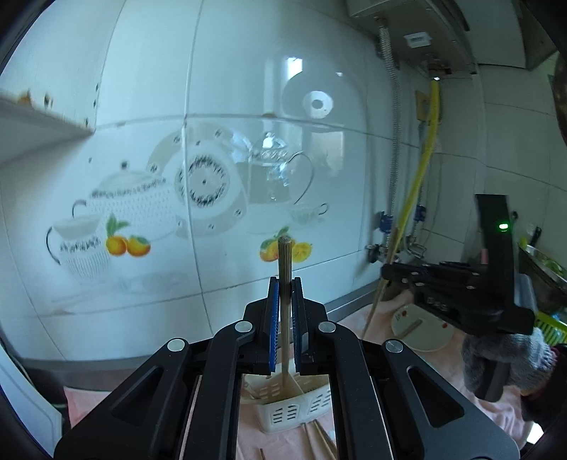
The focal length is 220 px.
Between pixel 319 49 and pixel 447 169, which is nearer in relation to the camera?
pixel 319 49

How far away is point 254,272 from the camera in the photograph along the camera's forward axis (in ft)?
1.124

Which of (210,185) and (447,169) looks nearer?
(210,185)

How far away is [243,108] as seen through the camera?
0.260 m

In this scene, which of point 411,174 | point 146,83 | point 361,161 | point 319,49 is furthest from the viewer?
point 411,174

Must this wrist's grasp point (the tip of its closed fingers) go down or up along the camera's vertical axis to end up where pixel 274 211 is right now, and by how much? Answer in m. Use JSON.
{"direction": "up", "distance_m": 0.061}

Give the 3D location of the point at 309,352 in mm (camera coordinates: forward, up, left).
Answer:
(71, -45, -9)

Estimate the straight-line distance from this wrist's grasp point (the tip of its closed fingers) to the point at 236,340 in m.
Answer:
0.062

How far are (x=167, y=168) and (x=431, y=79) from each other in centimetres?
56.6

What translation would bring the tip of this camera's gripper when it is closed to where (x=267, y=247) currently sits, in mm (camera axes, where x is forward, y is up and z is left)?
(211, 6, 29)

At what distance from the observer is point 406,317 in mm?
510

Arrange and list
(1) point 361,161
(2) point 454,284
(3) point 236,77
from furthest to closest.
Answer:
(1) point 361,161, (3) point 236,77, (2) point 454,284

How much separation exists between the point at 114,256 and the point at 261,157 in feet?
0.814

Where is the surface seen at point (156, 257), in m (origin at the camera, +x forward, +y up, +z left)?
(0.257, -0.038, 0.174)

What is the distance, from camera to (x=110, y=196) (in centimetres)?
20.4

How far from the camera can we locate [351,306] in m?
0.470

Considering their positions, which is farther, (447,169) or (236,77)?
(447,169)

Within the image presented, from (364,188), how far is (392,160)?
0.278ft

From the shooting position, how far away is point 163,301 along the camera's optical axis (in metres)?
0.276

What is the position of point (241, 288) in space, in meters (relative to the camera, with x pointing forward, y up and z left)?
(0.338, -0.097, 0.072)

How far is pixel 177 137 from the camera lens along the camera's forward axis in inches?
9.06

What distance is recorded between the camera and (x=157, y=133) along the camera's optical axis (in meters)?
0.215

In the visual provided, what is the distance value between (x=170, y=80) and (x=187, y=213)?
0.591 feet

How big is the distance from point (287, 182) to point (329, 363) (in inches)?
11.28

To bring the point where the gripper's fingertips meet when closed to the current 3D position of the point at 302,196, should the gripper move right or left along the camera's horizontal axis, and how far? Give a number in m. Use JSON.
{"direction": "right", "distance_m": 0.027}

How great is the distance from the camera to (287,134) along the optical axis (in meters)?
0.304

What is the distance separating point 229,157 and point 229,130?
38 mm
